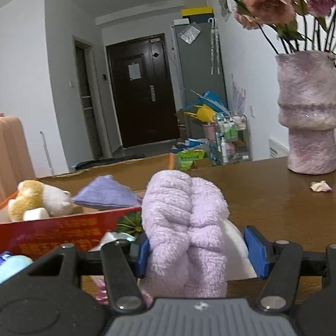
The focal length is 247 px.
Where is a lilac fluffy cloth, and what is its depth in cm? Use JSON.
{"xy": [185, 225], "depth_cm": 12.7}
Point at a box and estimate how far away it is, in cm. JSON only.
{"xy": [46, 231], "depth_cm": 27.2}
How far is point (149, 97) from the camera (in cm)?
455.1
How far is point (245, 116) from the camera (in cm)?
197.2
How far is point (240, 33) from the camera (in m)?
1.651
